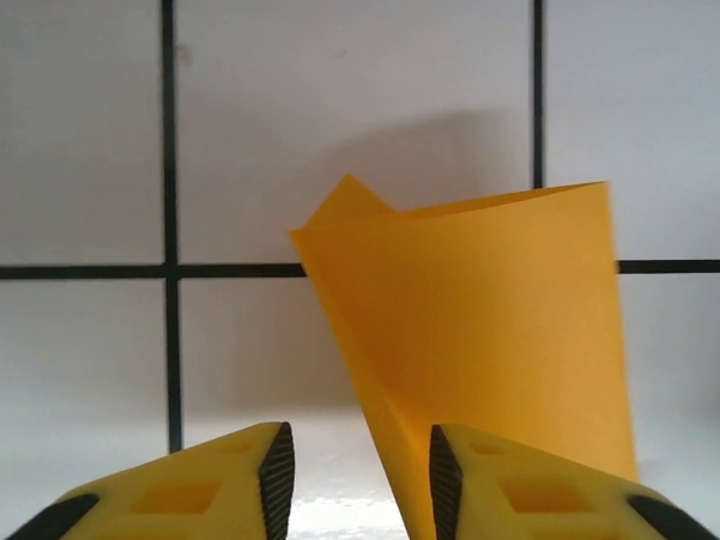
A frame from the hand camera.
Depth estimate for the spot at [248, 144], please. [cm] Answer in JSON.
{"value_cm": 12.4}
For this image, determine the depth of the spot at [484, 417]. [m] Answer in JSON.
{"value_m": 0.126}
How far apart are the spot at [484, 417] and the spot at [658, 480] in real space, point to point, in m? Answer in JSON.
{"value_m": 0.062}
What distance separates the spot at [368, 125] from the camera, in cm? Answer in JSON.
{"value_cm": 12.7}
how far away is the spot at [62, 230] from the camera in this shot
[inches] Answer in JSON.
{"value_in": 4.7}
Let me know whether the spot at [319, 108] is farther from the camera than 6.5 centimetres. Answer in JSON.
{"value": true}
